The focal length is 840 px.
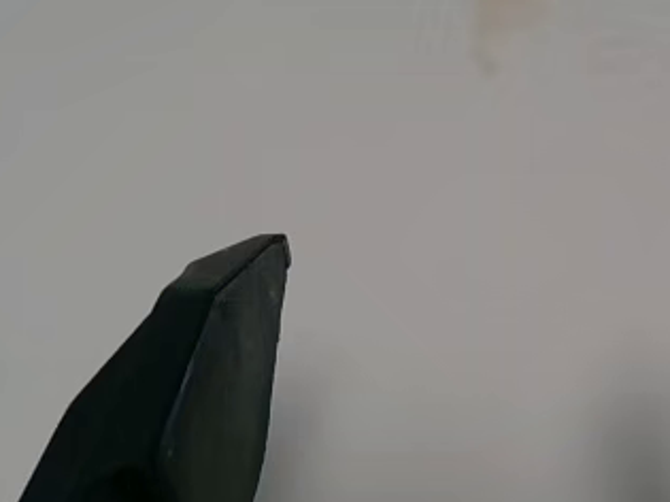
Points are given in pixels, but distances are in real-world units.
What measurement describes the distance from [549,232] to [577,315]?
0.076ft

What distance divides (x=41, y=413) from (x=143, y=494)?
0.366ft

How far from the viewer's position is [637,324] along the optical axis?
177 mm

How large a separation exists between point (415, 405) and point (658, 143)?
3.78 inches

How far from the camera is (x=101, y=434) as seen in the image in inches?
3.20

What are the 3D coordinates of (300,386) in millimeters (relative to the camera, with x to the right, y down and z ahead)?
(-6, 28, 177)

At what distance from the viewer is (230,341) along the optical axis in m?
0.100

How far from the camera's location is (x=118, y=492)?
3.10 inches

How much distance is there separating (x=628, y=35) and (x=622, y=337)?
102 mm

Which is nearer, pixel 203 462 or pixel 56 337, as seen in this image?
pixel 203 462

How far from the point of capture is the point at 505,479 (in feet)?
0.525

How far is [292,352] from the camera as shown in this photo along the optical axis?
0.596ft

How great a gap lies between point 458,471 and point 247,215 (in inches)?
3.11

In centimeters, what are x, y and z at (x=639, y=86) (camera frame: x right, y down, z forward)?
(8.3, -4.5, 22.0)

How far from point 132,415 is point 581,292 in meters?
0.125

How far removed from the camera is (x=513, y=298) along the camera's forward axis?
0.184 meters

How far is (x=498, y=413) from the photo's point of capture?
16.8cm

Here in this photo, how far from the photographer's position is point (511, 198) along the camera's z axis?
200 mm

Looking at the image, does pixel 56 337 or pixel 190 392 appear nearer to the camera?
pixel 190 392

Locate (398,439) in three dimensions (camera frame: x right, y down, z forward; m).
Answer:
(0.013, 0.037, 0.167)
